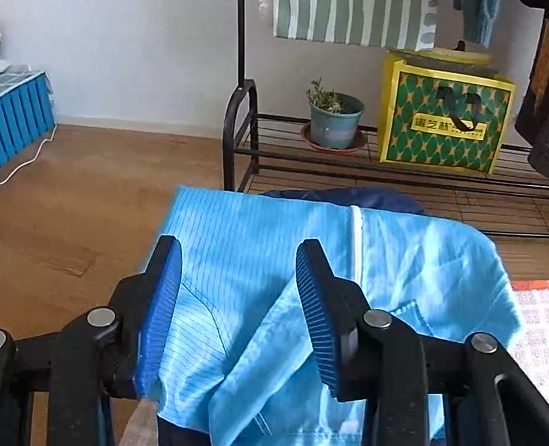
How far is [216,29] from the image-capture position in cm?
115.6

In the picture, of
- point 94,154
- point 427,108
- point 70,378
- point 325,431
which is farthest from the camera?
point 94,154

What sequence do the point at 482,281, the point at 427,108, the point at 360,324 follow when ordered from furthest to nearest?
the point at 427,108, the point at 482,281, the point at 360,324

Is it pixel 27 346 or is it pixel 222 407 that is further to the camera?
pixel 222 407

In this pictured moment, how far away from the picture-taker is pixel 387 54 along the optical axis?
914mm

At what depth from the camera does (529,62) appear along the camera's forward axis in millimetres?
916

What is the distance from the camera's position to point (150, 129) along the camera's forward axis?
4.913ft

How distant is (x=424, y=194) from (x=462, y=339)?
996mm

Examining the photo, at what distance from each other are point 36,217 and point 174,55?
786mm

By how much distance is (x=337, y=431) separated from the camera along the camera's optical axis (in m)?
0.242

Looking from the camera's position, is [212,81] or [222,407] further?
[212,81]

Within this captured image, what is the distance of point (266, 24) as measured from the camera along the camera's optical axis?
82.6 cm

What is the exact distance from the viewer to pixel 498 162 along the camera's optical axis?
0.979 m

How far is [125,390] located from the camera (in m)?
0.071

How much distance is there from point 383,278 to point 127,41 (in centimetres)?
134.4

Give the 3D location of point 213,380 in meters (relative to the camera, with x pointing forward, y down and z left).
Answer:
(0.264, 0.122, 0.043)

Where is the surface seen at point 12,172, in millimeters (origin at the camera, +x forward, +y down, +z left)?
(1271, -171, 1102)

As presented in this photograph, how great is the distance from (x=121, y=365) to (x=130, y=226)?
110.4 cm

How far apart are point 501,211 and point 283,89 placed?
2.883 feet

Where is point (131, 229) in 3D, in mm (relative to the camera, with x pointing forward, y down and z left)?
(1087, 29, 439)

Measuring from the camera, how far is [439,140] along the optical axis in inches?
33.56

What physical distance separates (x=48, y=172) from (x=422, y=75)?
1377 mm

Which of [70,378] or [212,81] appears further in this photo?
[212,81]
